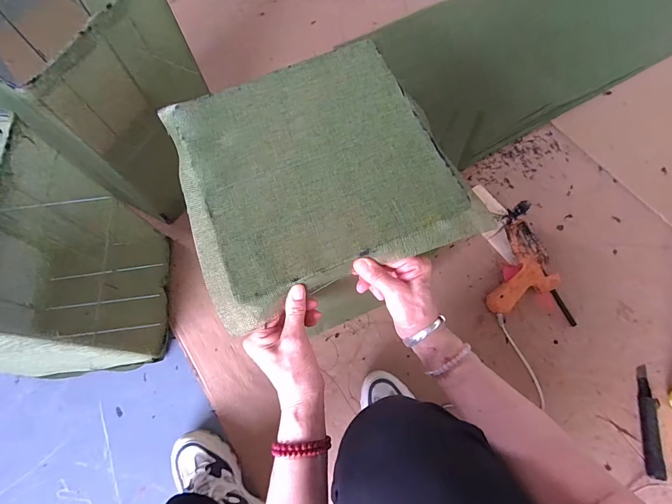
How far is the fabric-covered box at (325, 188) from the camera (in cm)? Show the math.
Edges: (205, 283), (461, 173)
Physical size across the view: about 32.4 cm
Size in pixels = sqrt((461 - 205)^2 + (283 - 173)^2) = 279 px
Focal length: about 360 px
Depth = focal length * physical size / size in pixels = 360 * 32.4 / 279 = 41.8 cm
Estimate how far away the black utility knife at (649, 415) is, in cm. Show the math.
Edges: (644, 364), (656, 479)
Physical size across the view: about 21.7 cm
Size in pixels = sqrt((656 - 644)^2 + (479 - 364)^2) = 116 px
Depth = focal length * physical size / size in pixels = 360 * 21.7 / 116 = 67.3 cm
